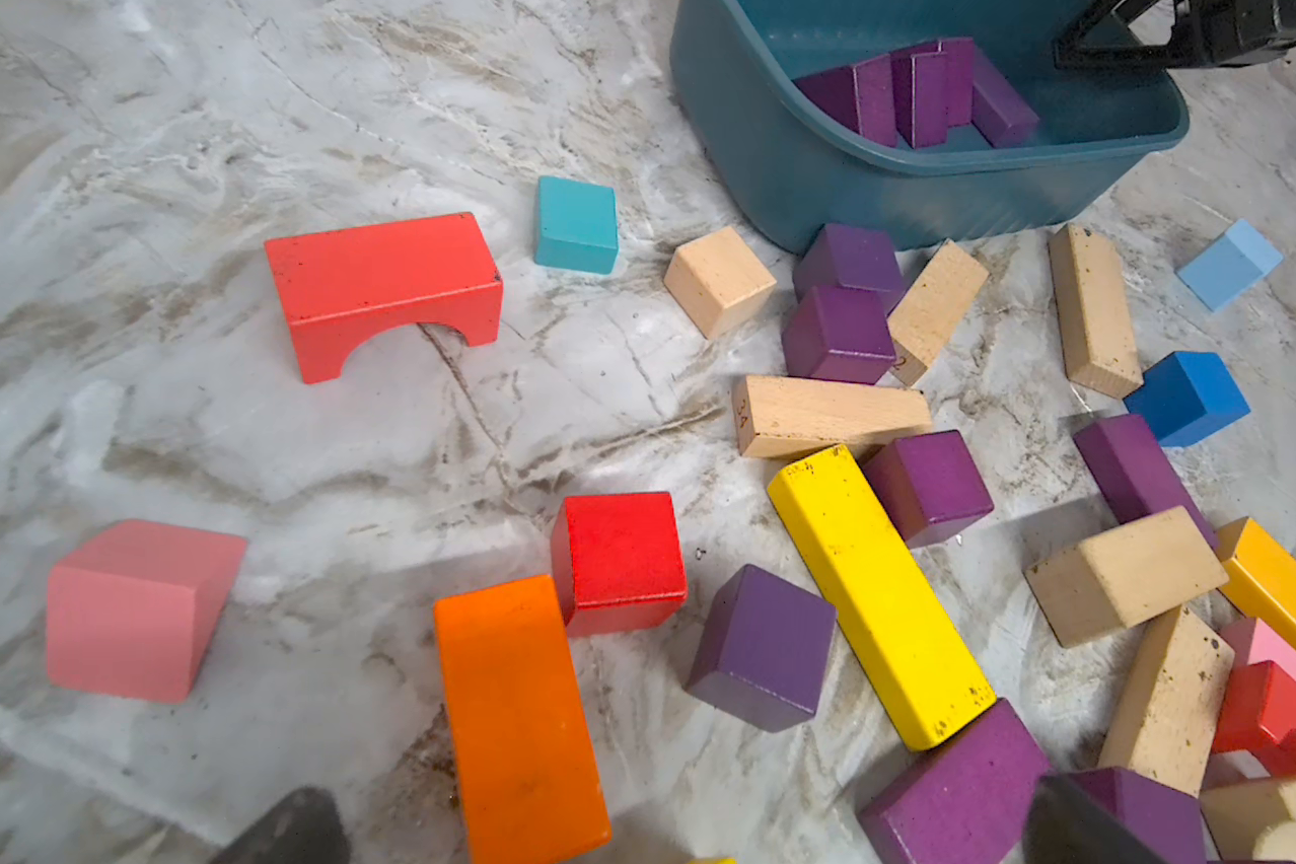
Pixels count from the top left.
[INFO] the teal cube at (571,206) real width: 2.8 cm
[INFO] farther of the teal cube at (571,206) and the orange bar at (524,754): the teal cube
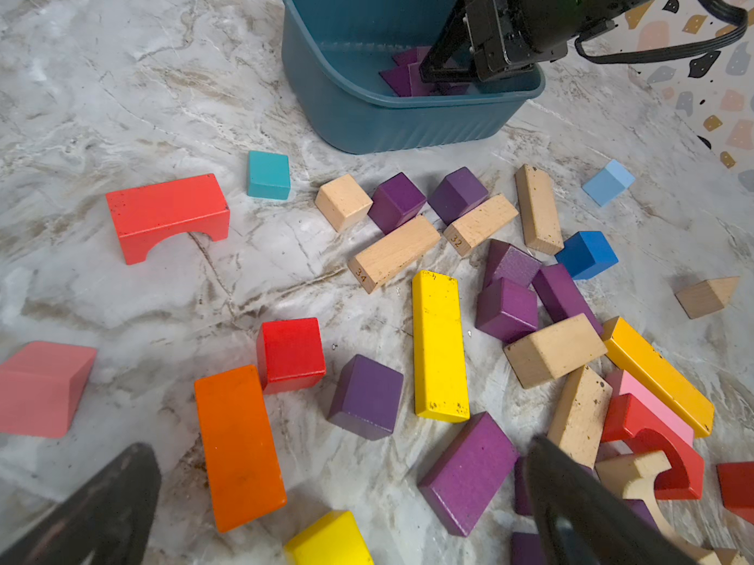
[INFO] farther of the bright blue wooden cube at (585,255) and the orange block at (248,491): the bright blue wooden cube
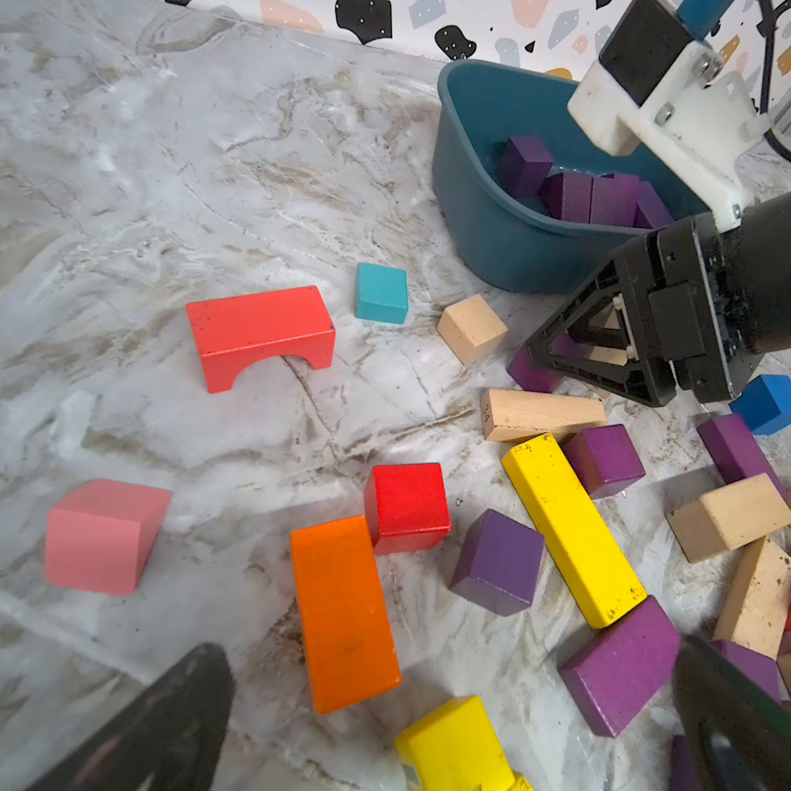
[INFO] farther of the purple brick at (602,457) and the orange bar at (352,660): the purple brick
